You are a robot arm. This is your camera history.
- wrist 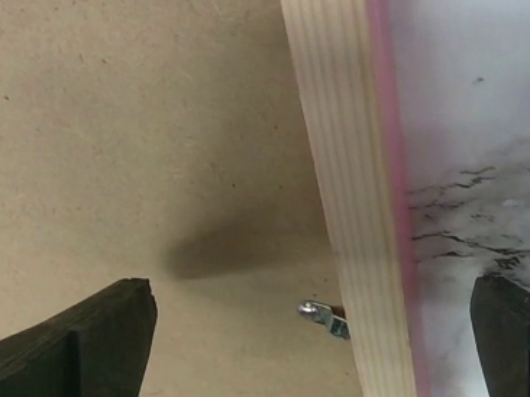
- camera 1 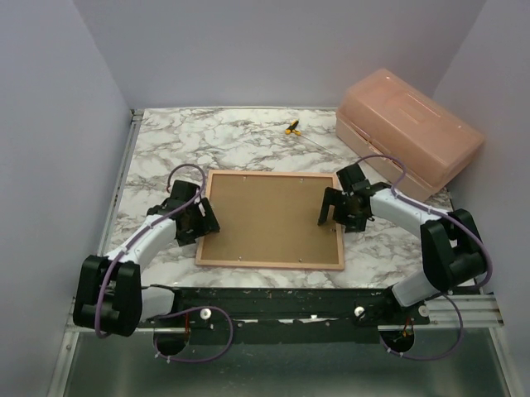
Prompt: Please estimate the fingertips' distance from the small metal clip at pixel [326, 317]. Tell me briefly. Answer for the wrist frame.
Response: Estimated at 1.9 centimetres.

